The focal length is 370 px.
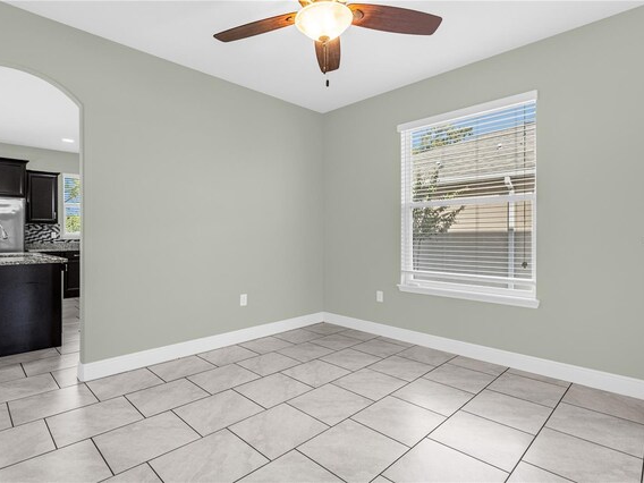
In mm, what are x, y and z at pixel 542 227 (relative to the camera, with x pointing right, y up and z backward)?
(1787, 114, -2994)

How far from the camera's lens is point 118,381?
286cm

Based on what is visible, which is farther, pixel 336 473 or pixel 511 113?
pixel 511 113

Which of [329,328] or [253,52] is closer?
[253,52]

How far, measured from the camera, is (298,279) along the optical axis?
14.9 feet

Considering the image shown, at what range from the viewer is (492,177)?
3305 mm

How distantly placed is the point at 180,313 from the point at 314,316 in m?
1.78

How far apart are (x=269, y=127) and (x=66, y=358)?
3.08 metres

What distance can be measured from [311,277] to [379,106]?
220 cm

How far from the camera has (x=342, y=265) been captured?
15.1 feet

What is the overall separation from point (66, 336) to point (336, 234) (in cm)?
333

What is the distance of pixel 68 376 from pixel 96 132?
1.97 meters

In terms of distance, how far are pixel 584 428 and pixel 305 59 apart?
3410 millimetres

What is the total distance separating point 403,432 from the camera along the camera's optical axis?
7.05ft

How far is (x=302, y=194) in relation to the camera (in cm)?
457

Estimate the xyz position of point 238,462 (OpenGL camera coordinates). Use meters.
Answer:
(-0.42, -1.11, -1.85)

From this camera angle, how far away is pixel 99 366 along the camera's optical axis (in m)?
2.92

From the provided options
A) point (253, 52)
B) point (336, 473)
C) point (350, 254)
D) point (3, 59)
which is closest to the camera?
point (336, 473)

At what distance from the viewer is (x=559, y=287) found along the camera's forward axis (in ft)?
9.56

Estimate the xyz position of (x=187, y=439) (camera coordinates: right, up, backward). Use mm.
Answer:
(-750, -1104, -2048)

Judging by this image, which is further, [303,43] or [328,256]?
[328,256]

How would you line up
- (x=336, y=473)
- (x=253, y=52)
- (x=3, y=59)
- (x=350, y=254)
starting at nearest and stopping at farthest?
(x=336, y=473) → (x=3, y=59) → (x=253, y=52) → (x=350, y=254)

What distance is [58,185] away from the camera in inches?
266
